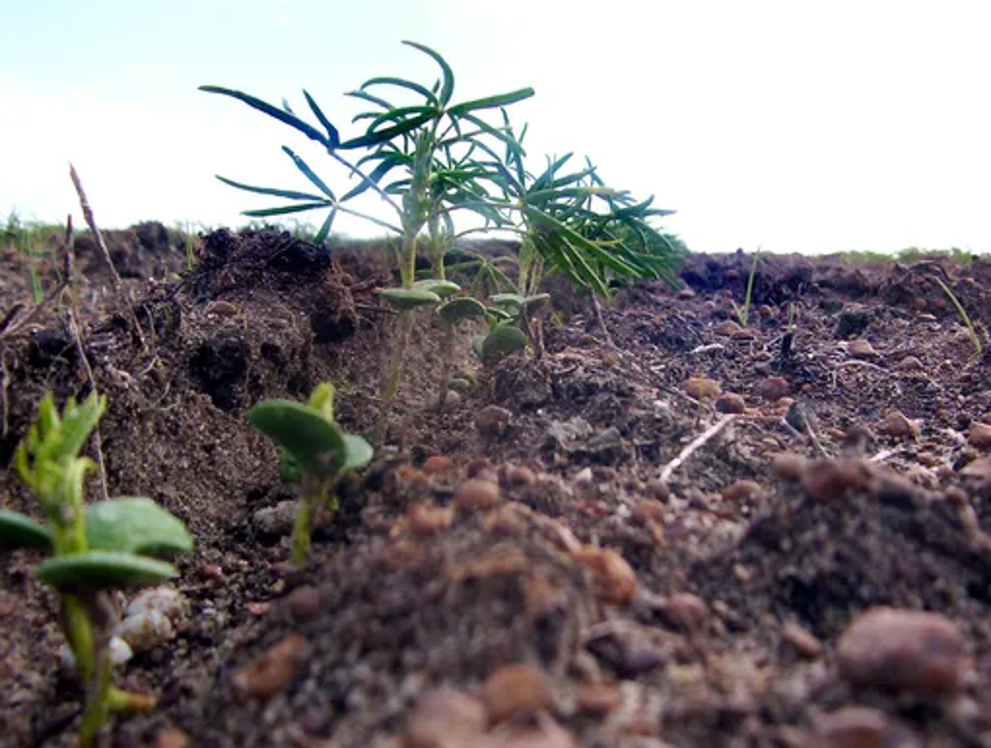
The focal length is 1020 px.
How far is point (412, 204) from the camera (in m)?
0.312
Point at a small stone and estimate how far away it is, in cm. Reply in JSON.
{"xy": [902, 651], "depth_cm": 17.4}
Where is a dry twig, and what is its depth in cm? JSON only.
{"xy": [694, 447], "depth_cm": 28.7}
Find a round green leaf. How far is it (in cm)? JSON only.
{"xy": [103, 570], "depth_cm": 19.1}
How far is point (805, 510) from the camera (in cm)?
21.9
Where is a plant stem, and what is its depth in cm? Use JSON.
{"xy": [393, 374], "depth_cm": 31.3}
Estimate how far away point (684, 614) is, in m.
0.200
